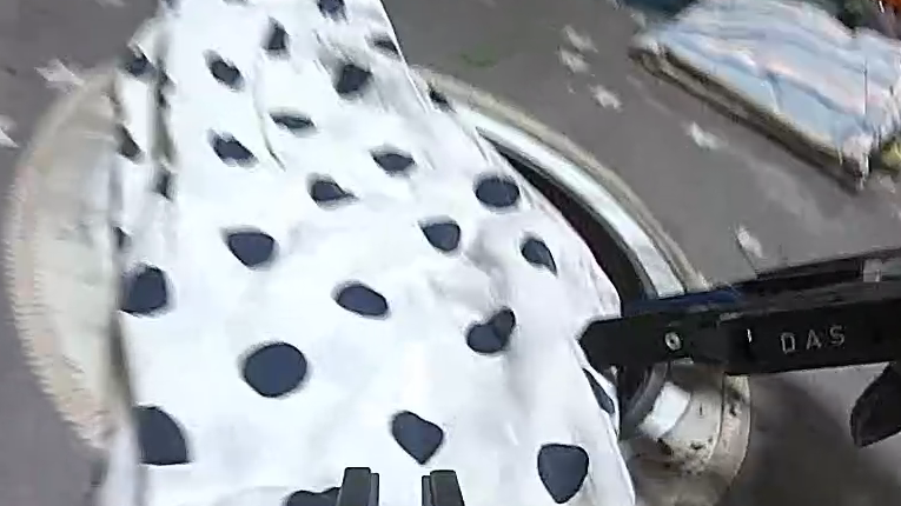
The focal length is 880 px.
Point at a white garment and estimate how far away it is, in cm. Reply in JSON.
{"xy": [343, 286], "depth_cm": 31.1}
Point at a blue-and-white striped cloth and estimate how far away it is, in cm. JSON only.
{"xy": [827, 85], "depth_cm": 60.1}
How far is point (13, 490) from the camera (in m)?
0.216
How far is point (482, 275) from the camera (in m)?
0.332
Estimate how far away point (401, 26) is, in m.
0.530
